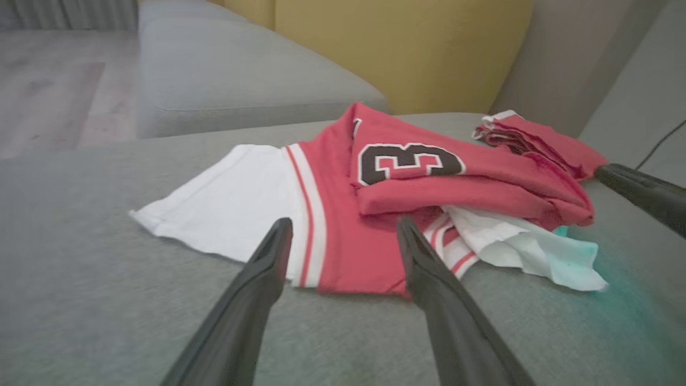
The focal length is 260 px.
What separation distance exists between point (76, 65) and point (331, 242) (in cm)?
236.6

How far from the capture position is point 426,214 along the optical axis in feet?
0.692

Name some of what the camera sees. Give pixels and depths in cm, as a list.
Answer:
- yellow upholstered backrest [407,49]: 66.8 cm

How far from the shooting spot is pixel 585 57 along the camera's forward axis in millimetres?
602

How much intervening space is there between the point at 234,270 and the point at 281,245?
88mm

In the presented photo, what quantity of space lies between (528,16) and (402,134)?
0.722 metres

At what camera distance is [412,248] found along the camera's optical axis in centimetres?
8.8

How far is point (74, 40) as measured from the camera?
2000 millimetres

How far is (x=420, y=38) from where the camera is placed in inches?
24.75

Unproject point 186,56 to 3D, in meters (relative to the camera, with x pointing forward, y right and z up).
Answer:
(0.633, -0.391, 0.368)

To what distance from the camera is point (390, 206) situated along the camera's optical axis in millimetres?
192

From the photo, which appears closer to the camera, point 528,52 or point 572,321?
point 572,321

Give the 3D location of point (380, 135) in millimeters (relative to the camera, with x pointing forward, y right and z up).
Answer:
(227, 32, 60)

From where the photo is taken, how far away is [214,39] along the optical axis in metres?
0.796

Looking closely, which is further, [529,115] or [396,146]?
[529,115]

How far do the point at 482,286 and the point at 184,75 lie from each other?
2.105ft

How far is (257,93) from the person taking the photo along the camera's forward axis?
20.68 inches

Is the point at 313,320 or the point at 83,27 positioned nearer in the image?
the point at 313,320
